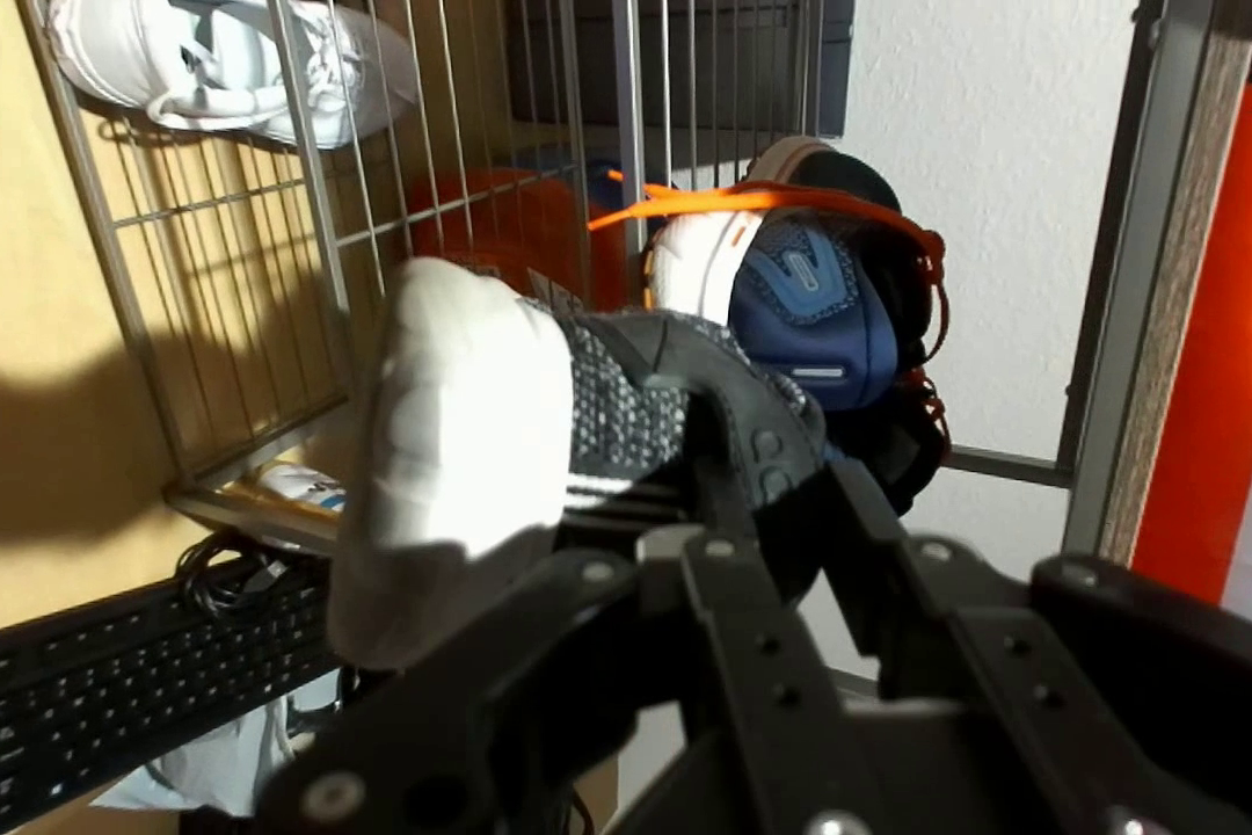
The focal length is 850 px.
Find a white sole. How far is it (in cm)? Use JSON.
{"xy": [457, 494], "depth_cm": 15.6}
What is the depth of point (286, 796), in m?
0.081
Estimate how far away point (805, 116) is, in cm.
81.8
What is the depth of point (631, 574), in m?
0.119
